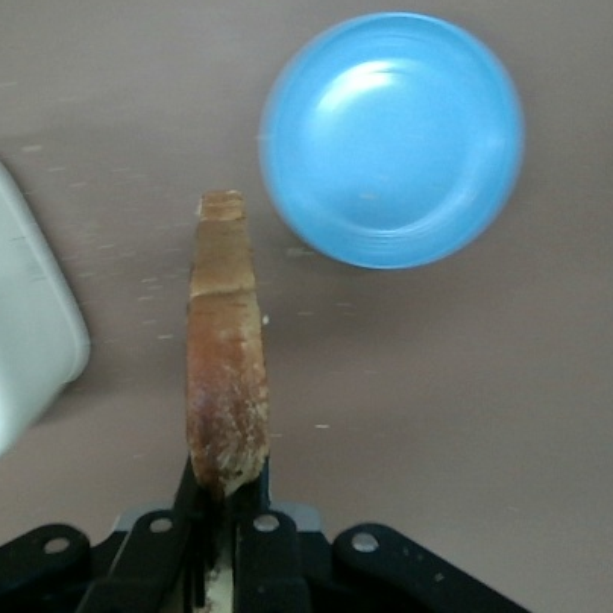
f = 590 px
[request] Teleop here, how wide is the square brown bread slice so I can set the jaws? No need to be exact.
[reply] 18mm
